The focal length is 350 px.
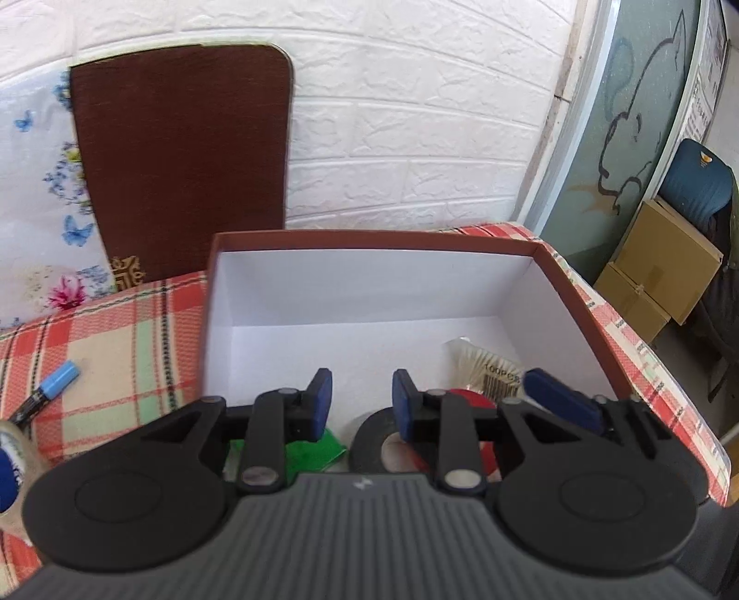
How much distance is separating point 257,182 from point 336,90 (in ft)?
0.431

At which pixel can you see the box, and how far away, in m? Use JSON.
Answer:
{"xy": [370, 238], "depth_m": 0.254}

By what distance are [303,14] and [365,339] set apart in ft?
1.065

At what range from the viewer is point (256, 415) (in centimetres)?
8.5

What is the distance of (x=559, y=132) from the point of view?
51.4 centimetres

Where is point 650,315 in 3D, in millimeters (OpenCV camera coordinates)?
(1038, 59, 903)

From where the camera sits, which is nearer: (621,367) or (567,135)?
(621,367)

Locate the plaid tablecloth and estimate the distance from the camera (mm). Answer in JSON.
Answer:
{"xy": [116, 342], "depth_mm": 262}

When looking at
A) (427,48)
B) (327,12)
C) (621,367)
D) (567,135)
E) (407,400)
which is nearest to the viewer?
(407,400)

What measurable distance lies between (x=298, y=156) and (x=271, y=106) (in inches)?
3.06

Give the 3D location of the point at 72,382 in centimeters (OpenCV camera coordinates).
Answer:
(-25.5, 7.5, 22.2)

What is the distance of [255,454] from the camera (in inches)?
2.66

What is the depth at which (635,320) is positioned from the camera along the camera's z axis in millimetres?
953

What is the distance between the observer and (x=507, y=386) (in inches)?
10.90

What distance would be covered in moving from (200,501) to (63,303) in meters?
0.377

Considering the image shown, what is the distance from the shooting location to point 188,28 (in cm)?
20.5

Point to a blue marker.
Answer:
(46, 393)

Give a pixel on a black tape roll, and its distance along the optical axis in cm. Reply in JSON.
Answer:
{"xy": [370, 439], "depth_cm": 22.9}

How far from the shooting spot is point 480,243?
0.917 feet

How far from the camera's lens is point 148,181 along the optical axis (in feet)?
0.874

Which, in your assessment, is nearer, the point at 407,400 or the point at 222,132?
the point at 407,400
